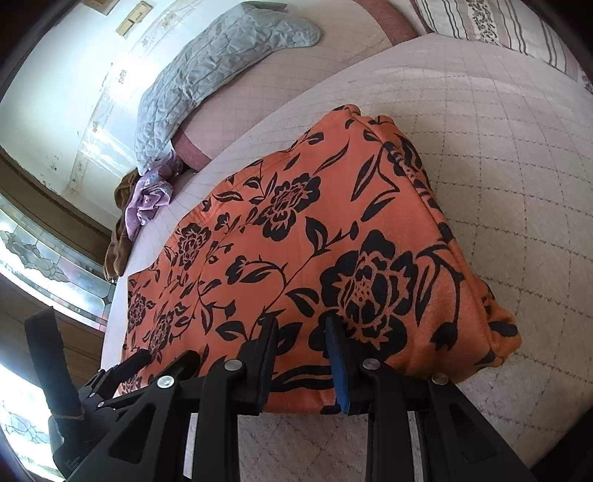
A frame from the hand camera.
At what distance from the camera does pixel (191, 185) appear? A rough figure will do. Reply in plain English.

The distance between the lens and pixel (191, 185) is 56 cm.

quick check: pixel (462, 281) or pixel (158, 279) closer to cam? Reply in plain English.

Comparing pixel (462, 281) and pixel (158, 279), the smaller distance from the camera belongs to pixel (462, 281).

From this vantage point, how far off is pixel (246, 391)? A rough figure will do. Reply in plain English.

In camera coordinates, pixel (246, 391) has a depth of 7 cm.

